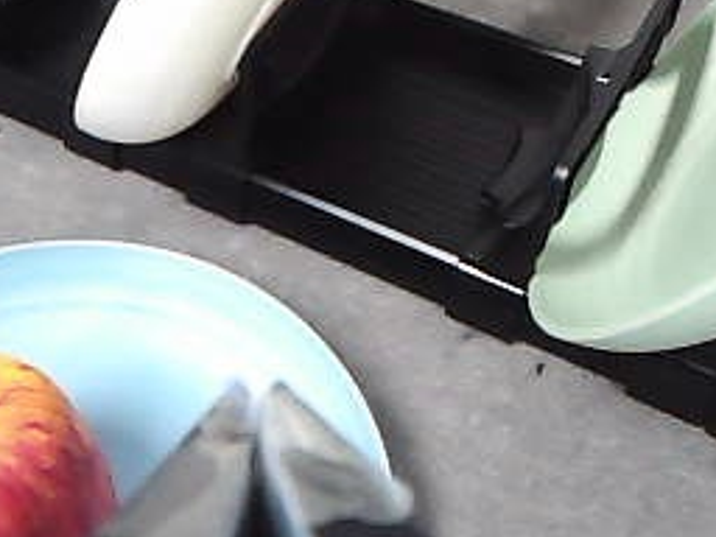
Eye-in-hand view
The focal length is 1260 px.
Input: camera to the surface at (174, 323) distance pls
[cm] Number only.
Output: 39.6
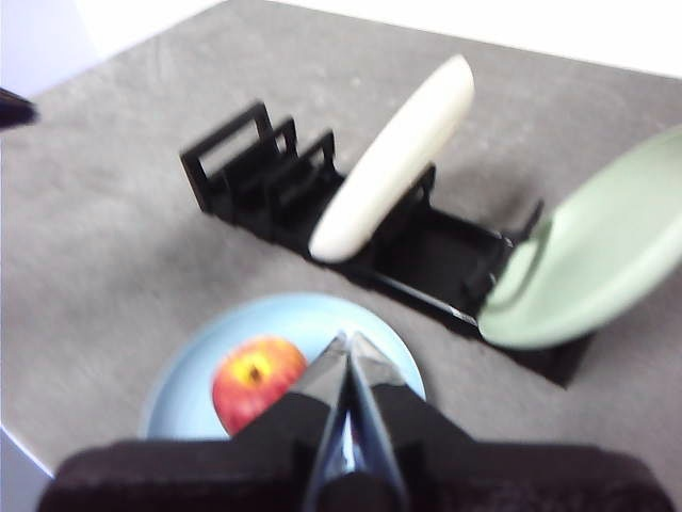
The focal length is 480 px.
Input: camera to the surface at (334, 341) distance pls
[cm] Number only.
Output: 12.5
